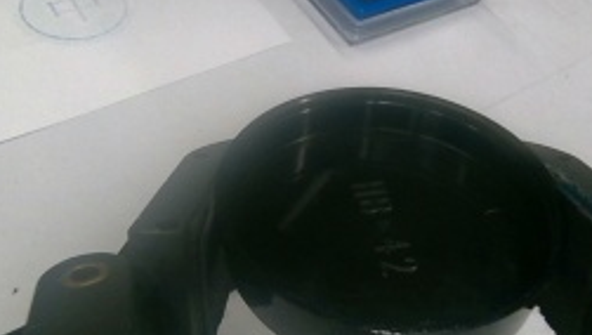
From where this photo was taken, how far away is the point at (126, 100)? I'd say 18.7 centimetres.
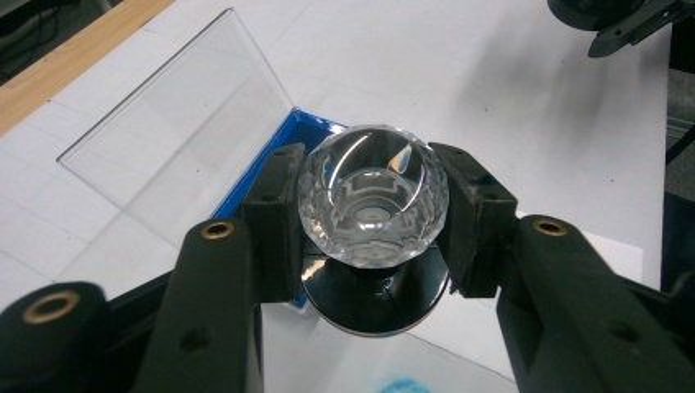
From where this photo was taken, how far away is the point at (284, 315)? I'd say 21.2 centimetres.
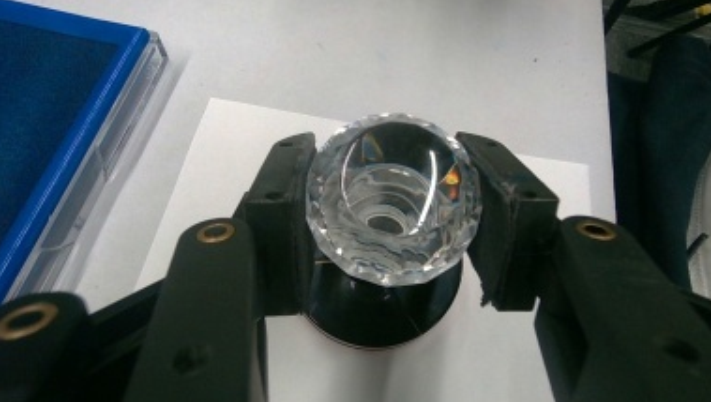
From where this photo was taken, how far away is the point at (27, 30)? I'd say 14.7 centimetres.
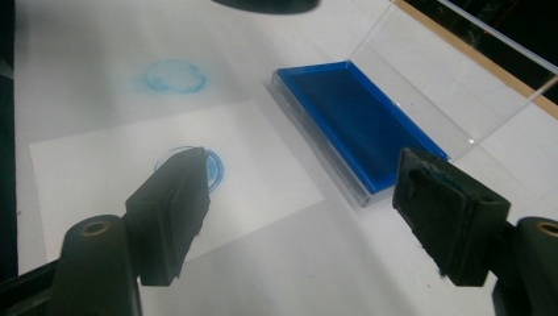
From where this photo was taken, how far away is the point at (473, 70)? I'd say 22.3 centimetres.
